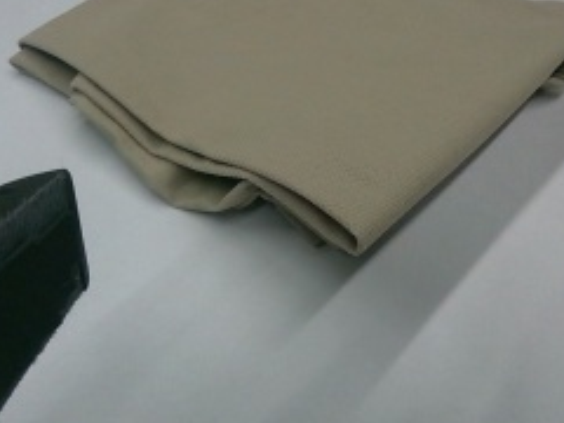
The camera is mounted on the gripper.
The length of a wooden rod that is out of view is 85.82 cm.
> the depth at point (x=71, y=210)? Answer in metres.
0.086 m
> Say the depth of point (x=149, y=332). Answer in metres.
0.149 m
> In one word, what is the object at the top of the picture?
Cloth
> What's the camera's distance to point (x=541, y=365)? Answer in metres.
0.132 m
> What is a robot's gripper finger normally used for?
It is used to grasp and hold objects.
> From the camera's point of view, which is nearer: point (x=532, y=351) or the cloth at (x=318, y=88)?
point (x=532, y=351)
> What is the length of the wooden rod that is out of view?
85.82 cm
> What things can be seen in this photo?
A folded beige cloth lies on a white surface, with a dark gripper finger at the left edge.
